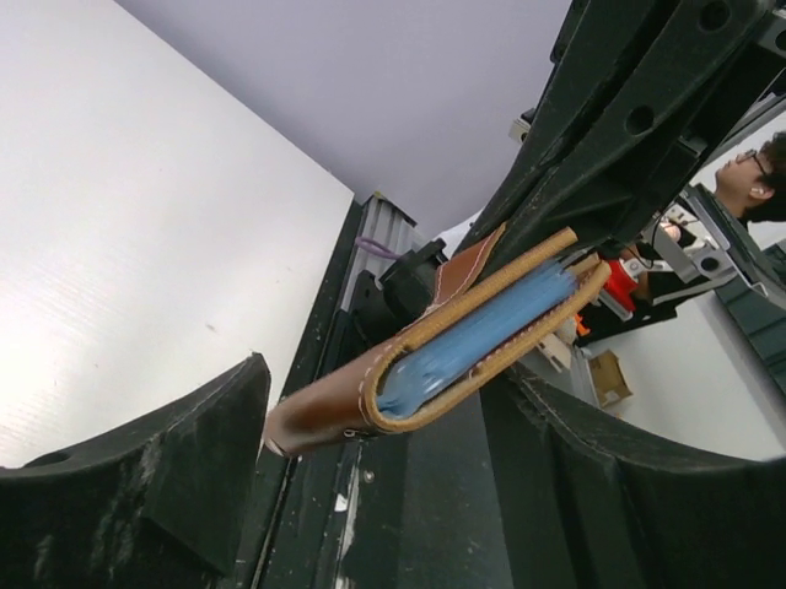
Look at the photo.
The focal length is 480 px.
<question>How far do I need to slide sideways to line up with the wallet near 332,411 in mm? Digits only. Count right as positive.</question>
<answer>-10</answer>
